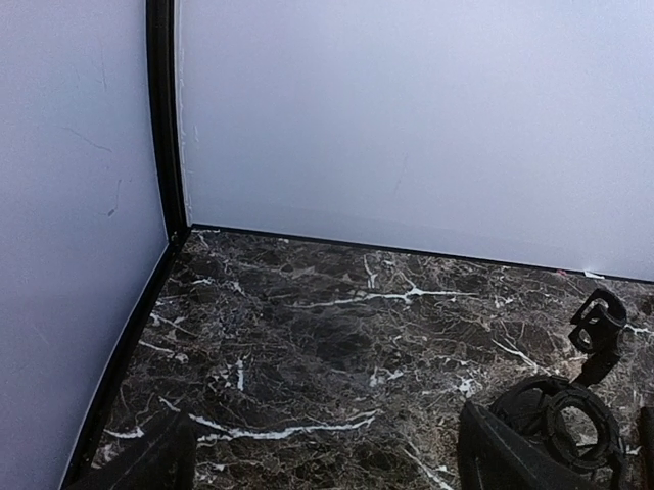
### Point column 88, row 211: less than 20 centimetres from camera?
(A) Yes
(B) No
B

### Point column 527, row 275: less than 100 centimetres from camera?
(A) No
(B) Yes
B

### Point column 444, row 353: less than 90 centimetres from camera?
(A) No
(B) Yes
B

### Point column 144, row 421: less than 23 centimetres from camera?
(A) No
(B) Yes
A

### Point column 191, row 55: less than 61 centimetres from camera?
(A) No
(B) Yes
B

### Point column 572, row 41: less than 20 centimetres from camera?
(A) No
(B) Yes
A

